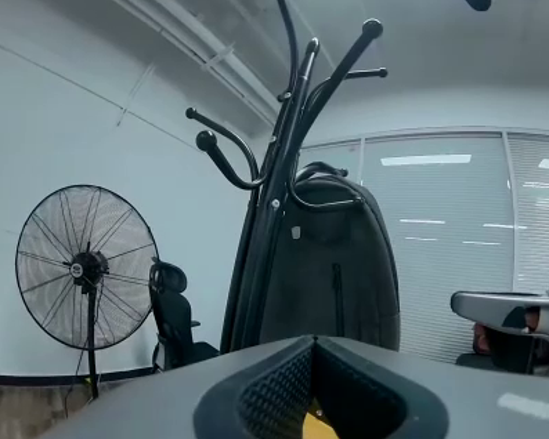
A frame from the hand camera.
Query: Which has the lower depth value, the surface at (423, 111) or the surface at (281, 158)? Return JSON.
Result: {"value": "surface at (281, 158)"}
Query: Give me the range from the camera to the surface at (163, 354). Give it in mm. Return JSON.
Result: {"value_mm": 1030}
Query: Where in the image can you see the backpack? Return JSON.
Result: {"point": [342, 271]}
